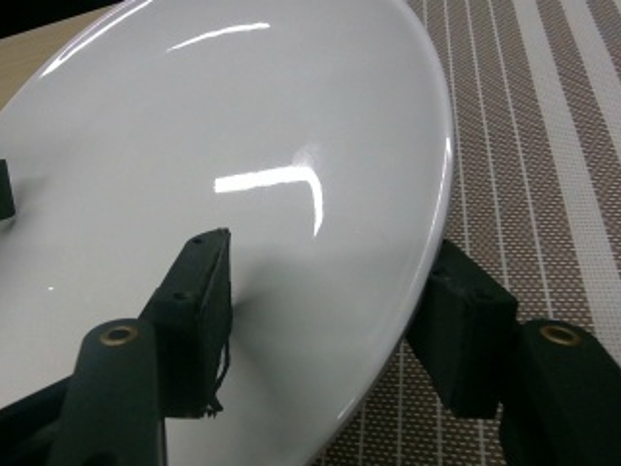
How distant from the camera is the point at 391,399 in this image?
15.1cm

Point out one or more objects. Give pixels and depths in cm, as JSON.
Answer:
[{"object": "plate", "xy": [237, 125], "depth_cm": 14.6}]

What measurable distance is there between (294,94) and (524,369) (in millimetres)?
100

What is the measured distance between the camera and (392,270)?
8.6cm

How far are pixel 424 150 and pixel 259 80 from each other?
0.261ft

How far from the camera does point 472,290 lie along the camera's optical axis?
7.4 cm

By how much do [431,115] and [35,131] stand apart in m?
0.172

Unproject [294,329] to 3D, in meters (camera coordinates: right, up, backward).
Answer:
(-0.004, -0.020, -0.090)

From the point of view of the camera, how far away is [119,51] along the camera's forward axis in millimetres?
182

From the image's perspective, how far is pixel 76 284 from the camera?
5.62 inches

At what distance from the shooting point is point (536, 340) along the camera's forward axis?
2.67 inches

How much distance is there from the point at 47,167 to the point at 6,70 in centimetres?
40.5

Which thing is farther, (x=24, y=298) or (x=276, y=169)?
(x=24, y=298)

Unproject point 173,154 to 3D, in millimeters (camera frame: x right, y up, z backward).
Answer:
(-53, 30, -158)

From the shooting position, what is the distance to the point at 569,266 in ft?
0.535

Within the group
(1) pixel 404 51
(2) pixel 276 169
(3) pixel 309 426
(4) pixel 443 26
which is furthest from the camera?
(4) pixel 443 26

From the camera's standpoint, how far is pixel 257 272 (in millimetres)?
102

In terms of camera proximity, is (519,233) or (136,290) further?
(519,233)
